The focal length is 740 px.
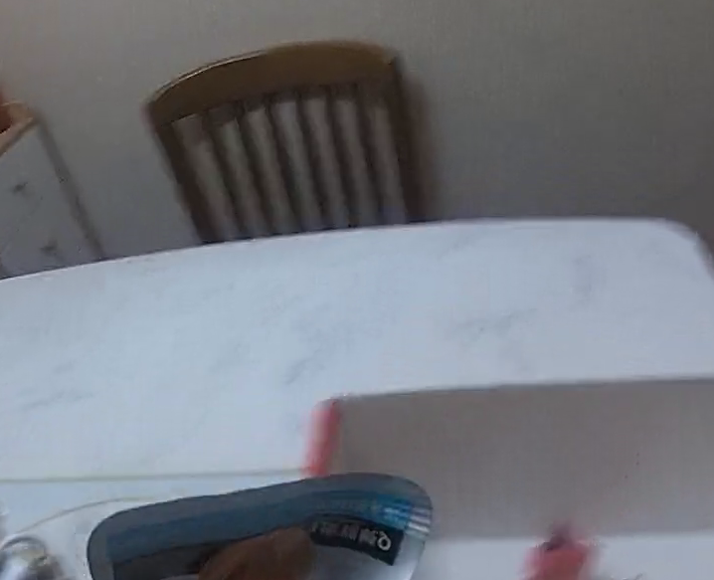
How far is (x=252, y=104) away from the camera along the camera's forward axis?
4.213 feet

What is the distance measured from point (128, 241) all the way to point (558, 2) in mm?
955

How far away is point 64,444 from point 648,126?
110.8cm

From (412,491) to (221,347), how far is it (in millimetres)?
461

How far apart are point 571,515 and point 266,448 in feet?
0.68

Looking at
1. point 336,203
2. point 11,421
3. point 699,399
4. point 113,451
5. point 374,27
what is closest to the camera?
point 699,399

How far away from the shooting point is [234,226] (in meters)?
1.40

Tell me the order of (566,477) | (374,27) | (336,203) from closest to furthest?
(566,477) → (374,27) → (336,203)

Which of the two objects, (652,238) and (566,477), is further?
(652,238)

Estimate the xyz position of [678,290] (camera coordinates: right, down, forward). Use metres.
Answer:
(0.250, -0.008, 0.539)

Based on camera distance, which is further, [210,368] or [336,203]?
[336,203]

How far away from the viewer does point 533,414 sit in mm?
333

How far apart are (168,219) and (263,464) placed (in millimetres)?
1063

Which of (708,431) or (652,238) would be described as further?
(652,238)

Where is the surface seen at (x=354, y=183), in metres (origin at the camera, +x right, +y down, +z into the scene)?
(-0.002, -0.194, 1.339)

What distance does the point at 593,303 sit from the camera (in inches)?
21.39

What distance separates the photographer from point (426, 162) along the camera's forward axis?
1326 mm

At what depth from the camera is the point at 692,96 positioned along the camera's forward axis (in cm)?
118.7

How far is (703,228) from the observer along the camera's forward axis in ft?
4.36

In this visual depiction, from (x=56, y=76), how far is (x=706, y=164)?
1204 mm

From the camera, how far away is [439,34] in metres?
1.19

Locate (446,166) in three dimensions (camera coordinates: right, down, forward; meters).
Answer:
(0.162, -0.225, 1.325)

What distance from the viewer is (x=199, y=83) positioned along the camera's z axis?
122.3 centimetres
